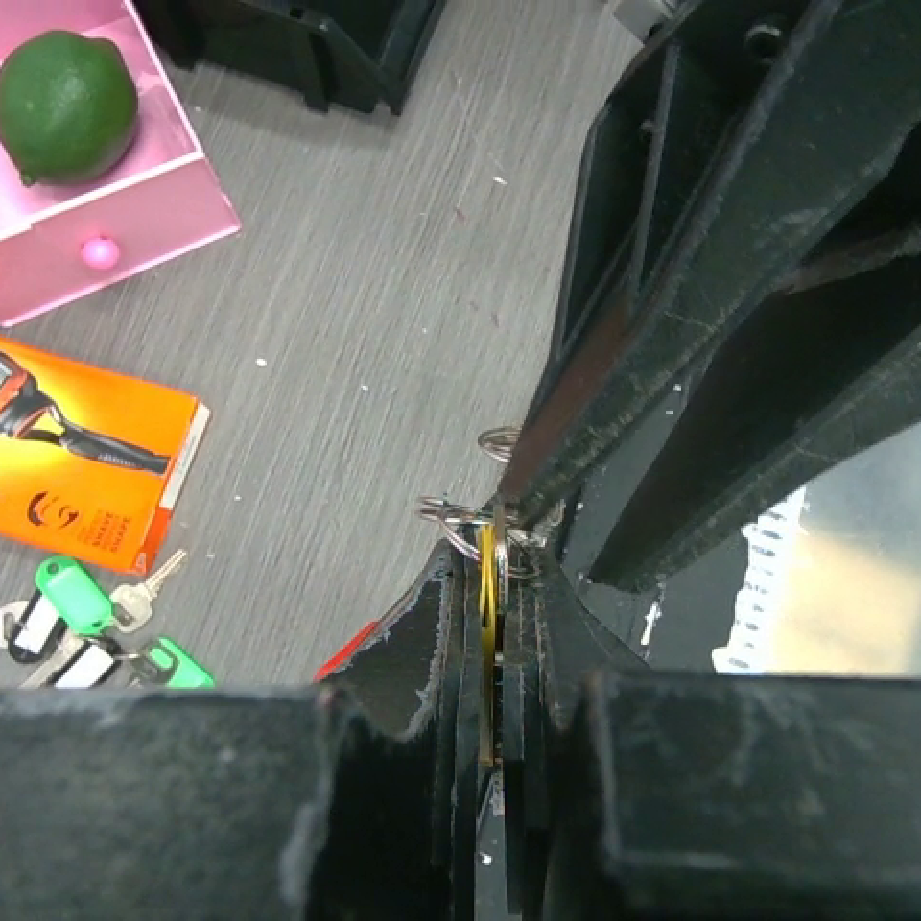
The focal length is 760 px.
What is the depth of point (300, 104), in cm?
47.0
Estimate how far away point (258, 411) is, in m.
0.429
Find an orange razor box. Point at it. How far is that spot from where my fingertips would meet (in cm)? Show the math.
Where the fingertips would meet: at (497, 557), depth ≈ 14.9 cm
Orange razor box: at (41, 449), depth ≈ 39.3 cm
Ahead = object depth − fingertip depth = 39.3 − 14.9 = 24.4 cm
Right of the fingertips ≈ -24.6 cm
Down from the fingertips ≈ -2.6 cm
Total distance = √(ahead² + right² + down²) = √(24.4² + (-24.6)² + (-2.6)²) = 34.7 cm
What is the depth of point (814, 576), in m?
0.436
